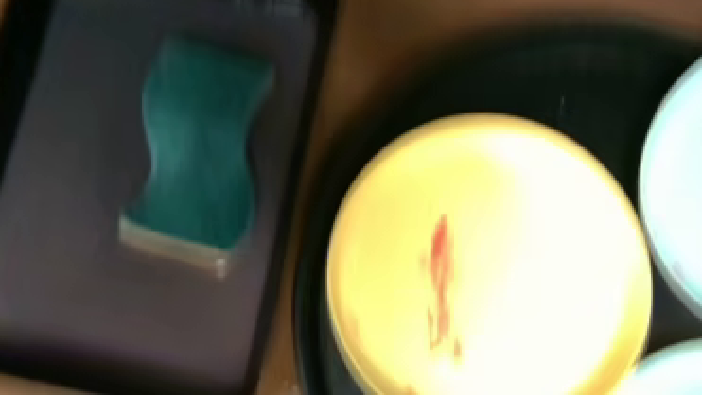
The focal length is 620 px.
Say how far the spot at pixel (27, 324) is from the spot at pixel (0, 271). Report lengths in metres.
Answer: 0.036m
Quick check: how far is the spot at pixel (451, 254) from the spot at pixel (343, 195) in metres?
Answer: 0.073m
Can you tell how far the spot at pixel (52, 138) is from the camera in metres?
Answer: 0.360m
How far from the camera would you say the spot at pixel (343, 195) is in metres?
Answer: 0.366m
For this photo, is the spot at pixel (600, 85) or the spot at pixel (0, 271) closer to the camera?
Answer: the spot at pixel (0, 271)
is the camera less than 0.2m away from the spot at pixel (568, 205)
Answer: nope
What is the distance between the camera and the spot at pixel (451, 254) in metres?
Answer: 0.373m
